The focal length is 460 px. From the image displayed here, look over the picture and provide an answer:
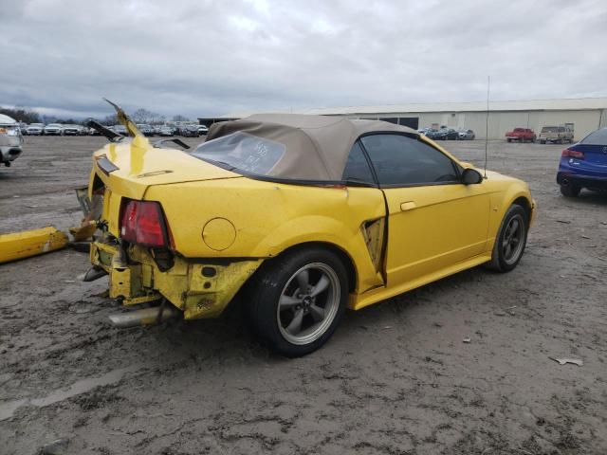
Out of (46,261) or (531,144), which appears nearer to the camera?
(46,261)

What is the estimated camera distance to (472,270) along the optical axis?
4621mm

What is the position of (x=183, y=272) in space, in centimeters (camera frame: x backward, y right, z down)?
(-244, -64, 24)

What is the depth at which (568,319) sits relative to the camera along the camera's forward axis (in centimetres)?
352

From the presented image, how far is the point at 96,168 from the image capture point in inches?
136

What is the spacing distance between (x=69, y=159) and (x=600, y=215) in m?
16.8

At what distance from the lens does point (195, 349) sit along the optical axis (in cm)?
296

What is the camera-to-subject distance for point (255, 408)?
239 cm

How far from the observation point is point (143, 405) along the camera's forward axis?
2393mm

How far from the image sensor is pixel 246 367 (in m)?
2.76

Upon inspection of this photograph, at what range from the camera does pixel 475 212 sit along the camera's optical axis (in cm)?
393

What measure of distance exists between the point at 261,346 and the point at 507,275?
2763 mm

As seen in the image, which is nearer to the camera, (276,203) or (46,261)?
(276,203)

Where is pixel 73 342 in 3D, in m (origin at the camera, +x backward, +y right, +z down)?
(-3.00, -1.50, 0.75)

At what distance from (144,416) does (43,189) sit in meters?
8.64

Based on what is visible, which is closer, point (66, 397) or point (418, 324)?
point (66, 397)

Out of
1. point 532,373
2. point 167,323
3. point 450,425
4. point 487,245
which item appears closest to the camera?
point 450,425

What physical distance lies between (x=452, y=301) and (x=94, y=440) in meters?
2.81

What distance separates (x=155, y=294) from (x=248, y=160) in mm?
1047

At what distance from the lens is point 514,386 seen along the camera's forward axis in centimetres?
263

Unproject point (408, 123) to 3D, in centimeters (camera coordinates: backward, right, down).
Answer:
(-5612, 1279, -1268)

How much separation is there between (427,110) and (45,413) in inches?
2614

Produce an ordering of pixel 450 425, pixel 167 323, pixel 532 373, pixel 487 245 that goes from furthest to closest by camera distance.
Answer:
pixel 487 245, pixel 167 323, pixel 532 373, pixel 450 425
